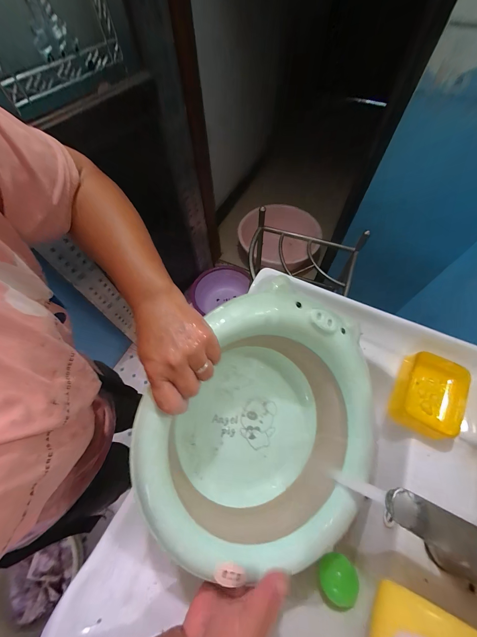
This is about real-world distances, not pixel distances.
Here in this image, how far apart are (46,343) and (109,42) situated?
32.78 inches

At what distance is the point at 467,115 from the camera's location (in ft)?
1.670

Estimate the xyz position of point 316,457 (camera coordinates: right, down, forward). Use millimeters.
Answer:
(123, 216, 377)

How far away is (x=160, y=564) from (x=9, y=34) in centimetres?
93.6

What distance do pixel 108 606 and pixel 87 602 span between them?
2.4cm

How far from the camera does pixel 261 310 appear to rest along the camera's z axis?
30.8 centimetres

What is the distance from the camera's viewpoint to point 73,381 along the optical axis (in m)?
0.271

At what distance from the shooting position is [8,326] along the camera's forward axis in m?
0.201

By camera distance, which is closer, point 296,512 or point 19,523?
point 19,523

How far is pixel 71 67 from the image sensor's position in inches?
21.32

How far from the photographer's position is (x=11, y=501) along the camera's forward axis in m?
0.185

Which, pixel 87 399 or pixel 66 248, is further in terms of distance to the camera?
pixel 66 248

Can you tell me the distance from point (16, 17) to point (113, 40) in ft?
0.725

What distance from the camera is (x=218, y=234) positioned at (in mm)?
1745

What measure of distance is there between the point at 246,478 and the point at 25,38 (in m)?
0.915

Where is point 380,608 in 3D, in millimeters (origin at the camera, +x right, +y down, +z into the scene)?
(160, 326, 272)

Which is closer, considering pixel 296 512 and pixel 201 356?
pixel 201 356

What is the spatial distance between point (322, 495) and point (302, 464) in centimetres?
5.4

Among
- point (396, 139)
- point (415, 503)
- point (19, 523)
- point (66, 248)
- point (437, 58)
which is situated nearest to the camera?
point (19, 523)

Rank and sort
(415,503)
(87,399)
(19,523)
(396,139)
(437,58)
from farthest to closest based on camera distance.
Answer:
(396,139), (437,58), (87,399), (415,503), (19,523)

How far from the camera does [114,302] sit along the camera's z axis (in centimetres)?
93.6

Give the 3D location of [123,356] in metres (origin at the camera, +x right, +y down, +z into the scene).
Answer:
(-0.612, 0.200, 1.283)

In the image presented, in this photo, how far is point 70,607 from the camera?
0.280 meters
